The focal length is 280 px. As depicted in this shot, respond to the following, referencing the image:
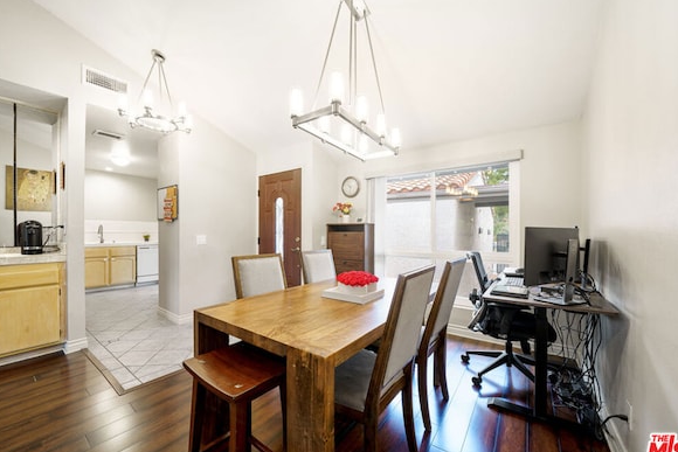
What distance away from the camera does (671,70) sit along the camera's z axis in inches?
42.4

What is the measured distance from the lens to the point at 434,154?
137 inches

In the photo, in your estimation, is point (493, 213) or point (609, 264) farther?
point (493, 213)

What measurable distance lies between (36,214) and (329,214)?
12.3 ft

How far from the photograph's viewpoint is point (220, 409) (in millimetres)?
1560

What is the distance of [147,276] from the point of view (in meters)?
5.61

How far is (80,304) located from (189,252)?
119cm

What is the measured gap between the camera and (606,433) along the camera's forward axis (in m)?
1.69

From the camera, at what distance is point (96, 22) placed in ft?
8.57

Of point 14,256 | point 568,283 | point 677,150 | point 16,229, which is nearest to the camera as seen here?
point 677,150

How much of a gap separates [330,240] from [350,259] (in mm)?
422

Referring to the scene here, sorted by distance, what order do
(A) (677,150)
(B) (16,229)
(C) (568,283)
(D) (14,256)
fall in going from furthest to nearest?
(B) (16,229) > (D) (14,256) > (C) (568,283) > (A) (677,150)

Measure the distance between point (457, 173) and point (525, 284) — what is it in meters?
1.90

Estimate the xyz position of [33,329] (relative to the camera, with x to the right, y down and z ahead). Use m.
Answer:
(-2.76, 0.94, 2.40)

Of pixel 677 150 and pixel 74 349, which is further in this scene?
pixel 74 349

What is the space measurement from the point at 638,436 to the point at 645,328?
50cm

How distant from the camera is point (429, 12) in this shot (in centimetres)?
201

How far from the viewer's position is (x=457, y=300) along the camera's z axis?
340cm

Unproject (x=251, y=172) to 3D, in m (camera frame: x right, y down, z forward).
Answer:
(-1.42, -0.87, 4.43)

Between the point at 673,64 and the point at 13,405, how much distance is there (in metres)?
3.96

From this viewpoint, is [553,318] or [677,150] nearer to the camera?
[677,150]

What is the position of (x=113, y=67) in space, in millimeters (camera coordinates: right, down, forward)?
(-2504, -1764, 2960)

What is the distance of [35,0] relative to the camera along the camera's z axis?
7.96ft
